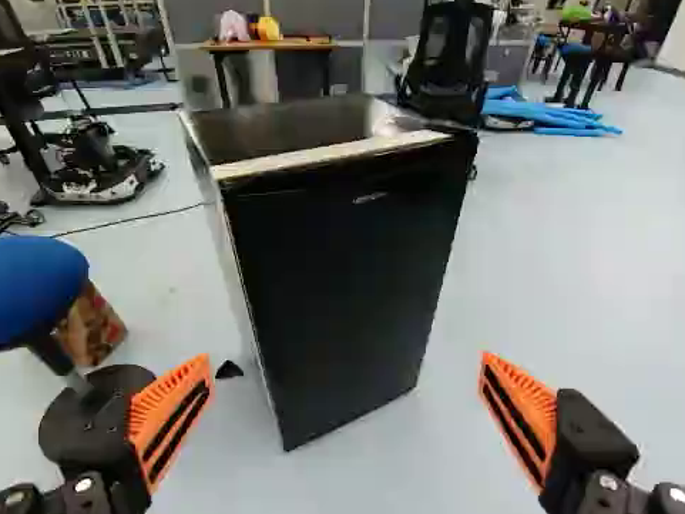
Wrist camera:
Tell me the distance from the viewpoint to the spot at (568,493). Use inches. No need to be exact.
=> Somewhere near 4 inches.
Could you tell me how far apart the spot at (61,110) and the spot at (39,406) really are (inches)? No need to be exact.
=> It comes to 162 inches.
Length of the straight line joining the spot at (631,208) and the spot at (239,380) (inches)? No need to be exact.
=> Just about 96 inches.
